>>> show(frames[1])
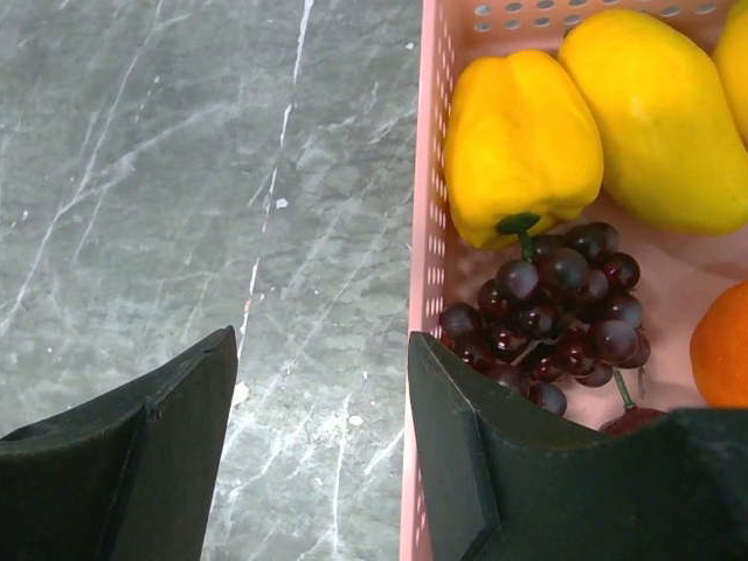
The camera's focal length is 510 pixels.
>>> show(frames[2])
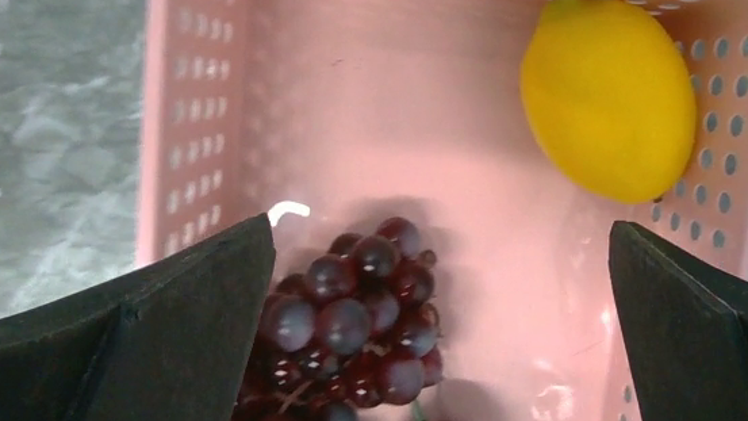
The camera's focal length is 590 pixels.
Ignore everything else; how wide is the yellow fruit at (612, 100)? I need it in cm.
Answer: Around 7.3 cm
